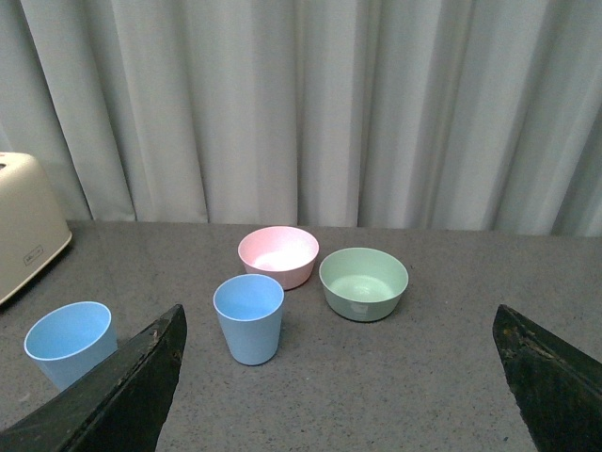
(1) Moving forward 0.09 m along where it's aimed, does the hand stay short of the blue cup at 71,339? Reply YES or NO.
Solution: YES
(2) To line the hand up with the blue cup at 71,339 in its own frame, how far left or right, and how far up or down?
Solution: Left 24.9 cm; down 22.3 cm
